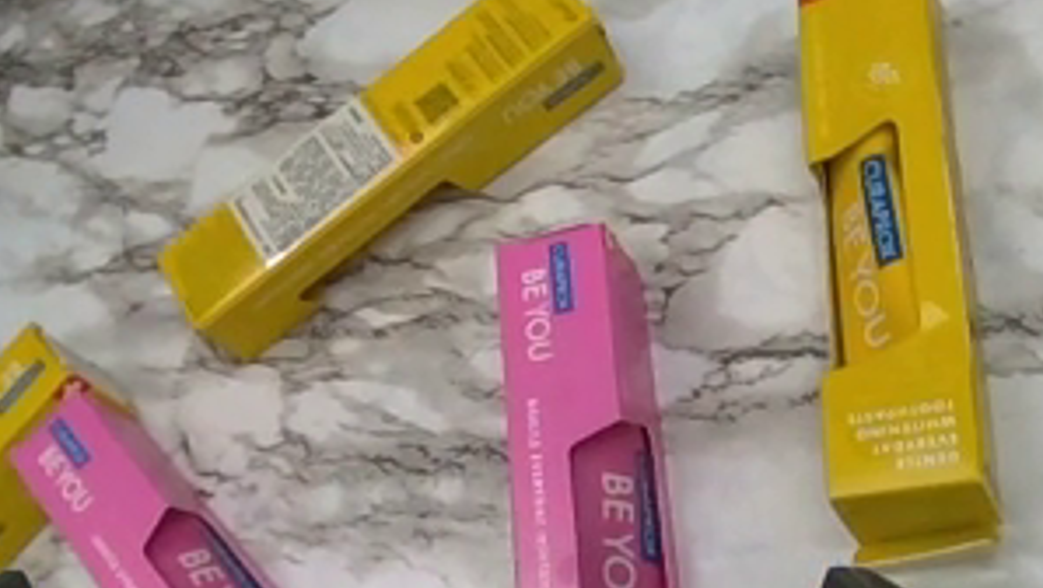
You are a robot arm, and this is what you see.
### width of the yellow carton at <523, 61> (inches)?
1.5

### How far from the camera would you say the pink toothpaste carton at <593, 551> is (inches)?
13.9

### how long is the yellow carton at <523, 61>
In inches, please.
6.2

### How far is the pink toothpaste carton at <593, 551> away from the yellow carton at <523, 61> (inches)?
6.2

